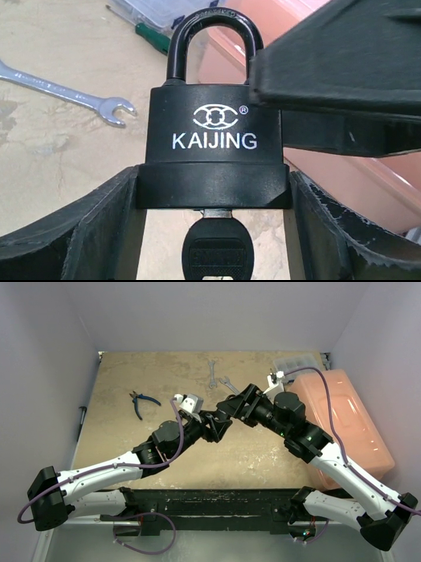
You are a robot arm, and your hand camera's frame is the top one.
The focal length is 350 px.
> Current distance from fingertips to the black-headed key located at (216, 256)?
The fingertips are 1.4 in from the black-headed key located at (216, 256).
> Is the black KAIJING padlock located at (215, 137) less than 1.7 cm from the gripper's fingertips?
Nope.
